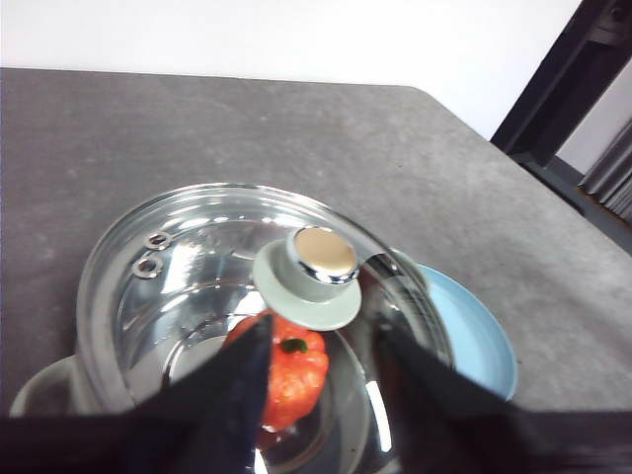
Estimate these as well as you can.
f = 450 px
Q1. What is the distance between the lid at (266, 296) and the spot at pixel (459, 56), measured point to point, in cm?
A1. 109.8

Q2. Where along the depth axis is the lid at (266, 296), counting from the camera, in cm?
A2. 25.2

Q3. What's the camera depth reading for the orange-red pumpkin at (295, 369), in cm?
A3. 29.9

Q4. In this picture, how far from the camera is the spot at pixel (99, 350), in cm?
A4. 23.3

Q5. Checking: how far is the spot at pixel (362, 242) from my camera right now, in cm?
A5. 37.4

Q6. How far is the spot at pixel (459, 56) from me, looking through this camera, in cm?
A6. 115.3

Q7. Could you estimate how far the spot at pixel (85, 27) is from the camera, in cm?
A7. 61.4

